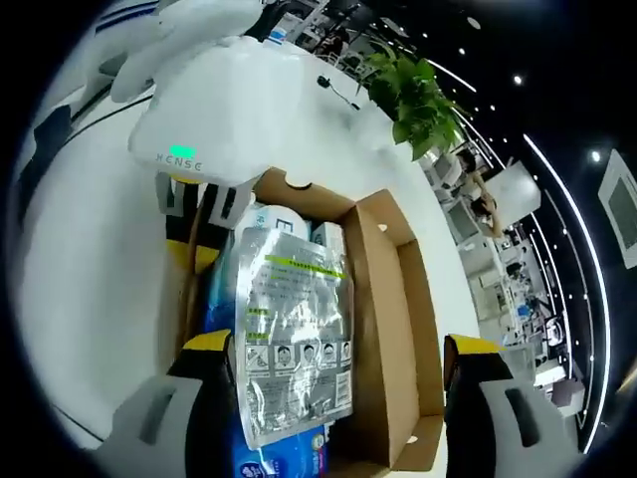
Question: If you measured straight from the surface at (186, 247) to the surface at (505, 293) with a ruler, what would you get?
Answer: around 2.857 meters

Question: camera to the surface at (475, 96) distance pls
Answer: around 3.249 meters

Question: If I'm looking through this camera, how far away is the surface at (505, 293)?
Answer: around 1.834 meters

Question: How distant is the surface at (386, 364) from the surface at (489, 330)?
Answer: around 2.559 meters

